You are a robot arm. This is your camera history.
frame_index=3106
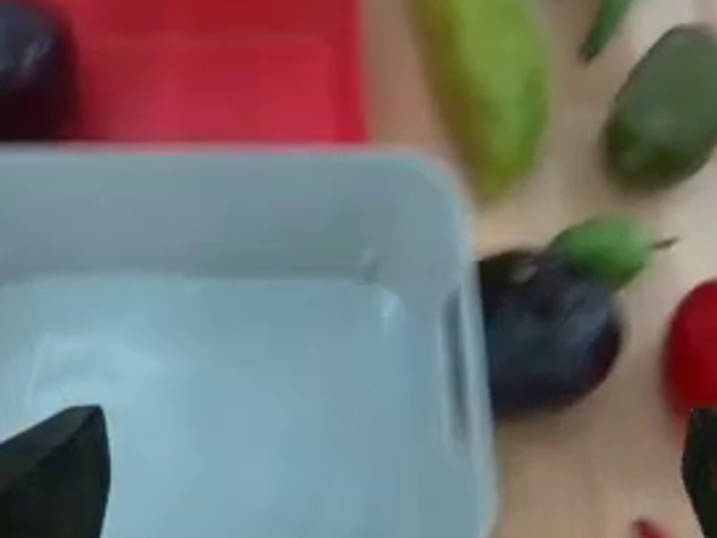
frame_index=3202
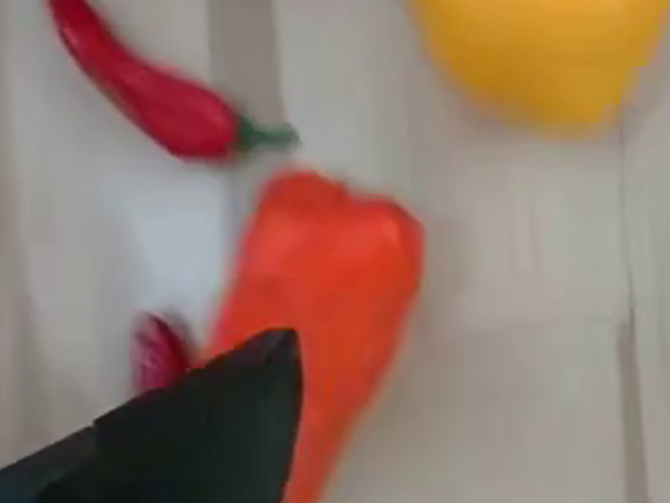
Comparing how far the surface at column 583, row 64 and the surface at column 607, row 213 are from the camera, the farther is the surface at column 607, row 213.
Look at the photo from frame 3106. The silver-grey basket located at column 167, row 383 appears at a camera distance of 13 in.
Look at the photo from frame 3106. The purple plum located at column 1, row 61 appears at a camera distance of 13 in.
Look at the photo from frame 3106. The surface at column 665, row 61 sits 14 in from the camera.
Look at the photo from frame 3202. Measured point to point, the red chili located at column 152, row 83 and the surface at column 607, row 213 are 4 in apart.
